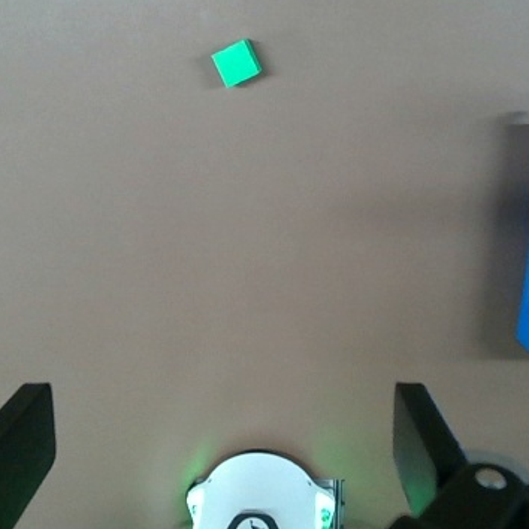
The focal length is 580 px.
Q: how far are the fingertips from the green cube?
[A] 44 centimetres
[B] 26 centimetres
[C] 122 centimetres
[D] 73 centimetres
A
